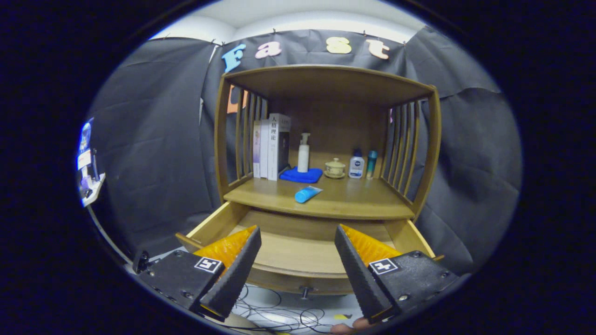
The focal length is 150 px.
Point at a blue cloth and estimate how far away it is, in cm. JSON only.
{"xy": [309, 177], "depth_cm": 53.7}
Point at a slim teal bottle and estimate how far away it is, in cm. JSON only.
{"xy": [371, 152], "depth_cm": 57.6}
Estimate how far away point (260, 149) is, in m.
0.509
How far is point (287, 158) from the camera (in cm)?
64.6
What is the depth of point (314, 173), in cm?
58.8
